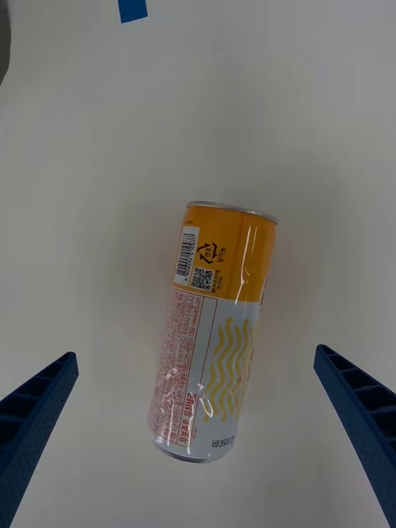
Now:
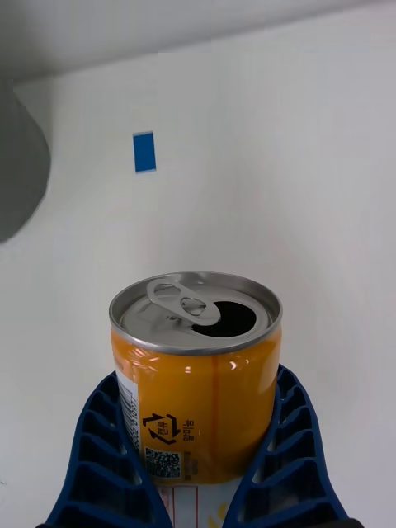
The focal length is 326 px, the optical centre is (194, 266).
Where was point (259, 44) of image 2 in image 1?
out of view
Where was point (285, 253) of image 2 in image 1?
[321, 113]
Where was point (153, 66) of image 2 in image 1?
out of view
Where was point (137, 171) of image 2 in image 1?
[123, 22]
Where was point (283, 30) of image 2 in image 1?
out of view
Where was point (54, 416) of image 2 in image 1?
[53, 327]
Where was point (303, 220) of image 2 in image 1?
[344, 68]
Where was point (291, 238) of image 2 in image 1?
[329, 93]
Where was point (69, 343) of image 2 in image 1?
[61, 244]
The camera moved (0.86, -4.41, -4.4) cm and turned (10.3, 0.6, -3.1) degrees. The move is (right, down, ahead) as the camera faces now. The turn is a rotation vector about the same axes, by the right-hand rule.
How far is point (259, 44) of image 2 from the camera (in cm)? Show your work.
In image 1: out of view, so can't triangulate
Depth ≈ 29.8 cm
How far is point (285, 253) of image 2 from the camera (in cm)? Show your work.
In image 1: (321, 113)
Lens distortion: small
With the camera's turn undone = (321, 113) rotated by (-10.3, -0.6, 3.1) degrees = (315, 186)
Disparity in y = 186 − 253 = -67 px
Pixels from centre = 186 − 266 = -80 px
Depth = (focal length × move down − pixels from centre × move ahead) ÷ disparity = (326 × (-4.41) − (-80) × (-4.4)) ÷ (-67) = (-1437.66 − 352) ÷ (-67) = -1789.66 ÷ (-67) = 26.7 cm
